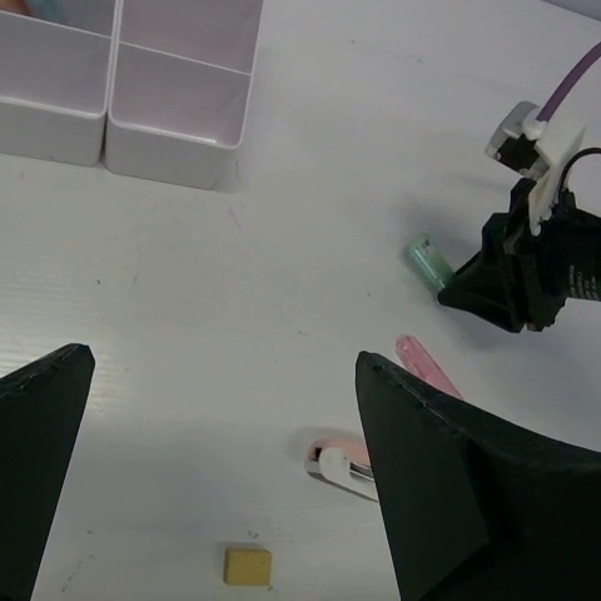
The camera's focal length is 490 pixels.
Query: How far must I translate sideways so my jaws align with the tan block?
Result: Right: 1 centimetre
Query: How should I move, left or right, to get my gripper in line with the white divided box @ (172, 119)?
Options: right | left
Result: left
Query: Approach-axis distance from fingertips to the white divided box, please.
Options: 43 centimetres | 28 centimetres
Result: 28 centimetres
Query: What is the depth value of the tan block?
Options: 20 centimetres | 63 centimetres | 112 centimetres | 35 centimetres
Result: 35 centimetres
